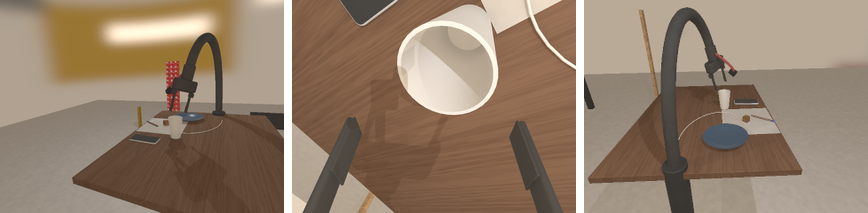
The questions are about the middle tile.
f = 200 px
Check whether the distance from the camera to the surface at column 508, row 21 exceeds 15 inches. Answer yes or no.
No
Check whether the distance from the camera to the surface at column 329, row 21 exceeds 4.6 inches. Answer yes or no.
Yes
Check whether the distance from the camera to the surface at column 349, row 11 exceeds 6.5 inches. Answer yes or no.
Yes
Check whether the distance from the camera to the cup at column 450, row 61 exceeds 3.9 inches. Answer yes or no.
Yes
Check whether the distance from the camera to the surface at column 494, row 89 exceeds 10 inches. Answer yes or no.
No
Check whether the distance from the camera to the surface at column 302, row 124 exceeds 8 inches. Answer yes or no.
Yes
